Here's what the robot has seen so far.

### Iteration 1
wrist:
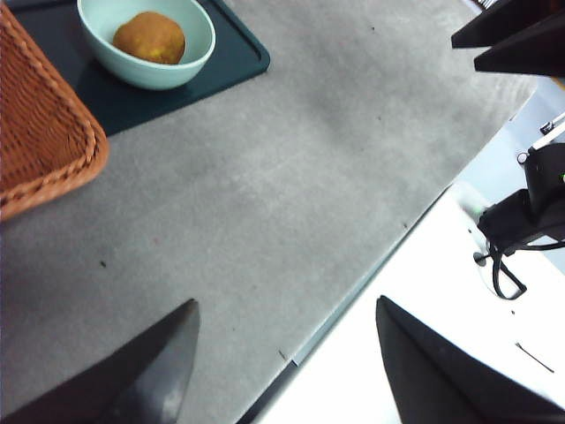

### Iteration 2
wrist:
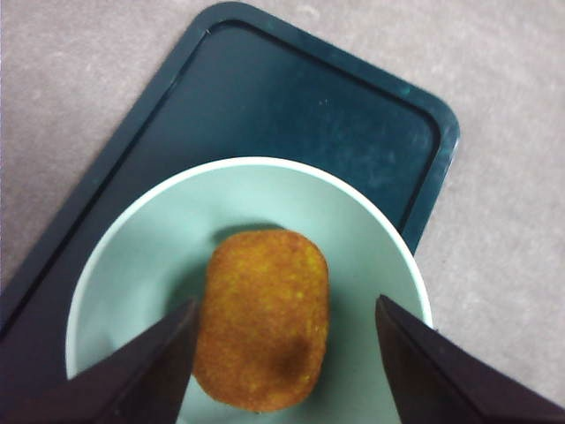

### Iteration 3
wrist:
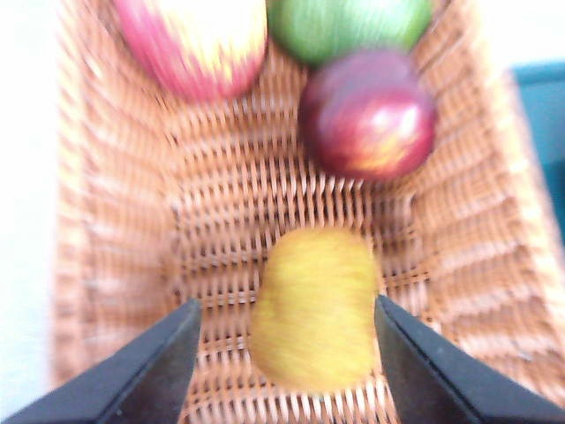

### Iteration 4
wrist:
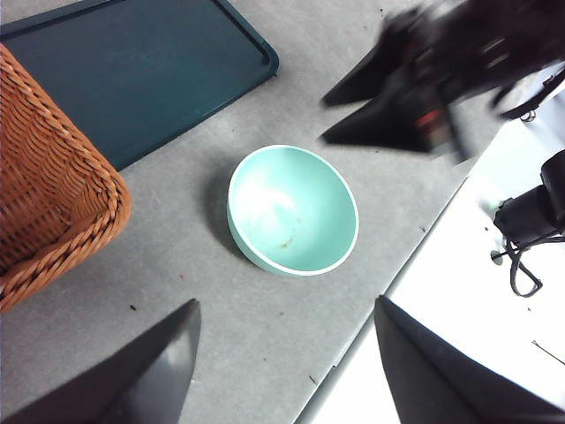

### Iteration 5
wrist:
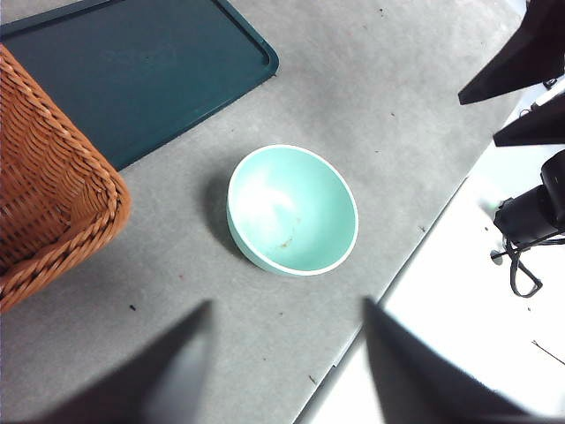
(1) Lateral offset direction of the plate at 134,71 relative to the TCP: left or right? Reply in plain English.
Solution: Hmm, left.
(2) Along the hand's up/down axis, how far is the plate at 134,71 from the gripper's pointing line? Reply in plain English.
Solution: Should be 62 mm up.
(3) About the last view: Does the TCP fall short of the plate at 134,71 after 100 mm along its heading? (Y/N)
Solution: Y
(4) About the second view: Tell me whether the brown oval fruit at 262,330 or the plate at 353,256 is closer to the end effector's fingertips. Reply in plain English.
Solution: The brown oval fruit is the closer one.
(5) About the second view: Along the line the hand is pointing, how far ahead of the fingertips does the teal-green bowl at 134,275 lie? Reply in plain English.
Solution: 33 mm or so.
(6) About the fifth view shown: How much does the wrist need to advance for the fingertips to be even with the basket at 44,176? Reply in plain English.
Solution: Around 185 mm forward.
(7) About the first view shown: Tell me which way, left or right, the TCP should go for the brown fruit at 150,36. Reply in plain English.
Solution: Left, as far as I can tell.
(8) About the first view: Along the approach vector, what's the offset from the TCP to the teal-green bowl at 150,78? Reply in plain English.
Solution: The teal-green bowl at 150,78: 273 mm.
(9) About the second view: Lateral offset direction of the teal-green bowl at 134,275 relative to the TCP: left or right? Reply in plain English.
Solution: Easy: left.
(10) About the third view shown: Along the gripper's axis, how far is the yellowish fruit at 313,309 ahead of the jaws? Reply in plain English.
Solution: Looks like 33 mm.
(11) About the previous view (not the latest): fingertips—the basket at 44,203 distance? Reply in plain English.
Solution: The gap is 260 mm.
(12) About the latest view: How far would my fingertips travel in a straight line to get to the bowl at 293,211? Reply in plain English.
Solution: Around 283 mm to the bowl at 293,211.
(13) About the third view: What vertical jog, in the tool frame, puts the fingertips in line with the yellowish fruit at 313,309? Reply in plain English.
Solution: 23 mm down in the tool frame.
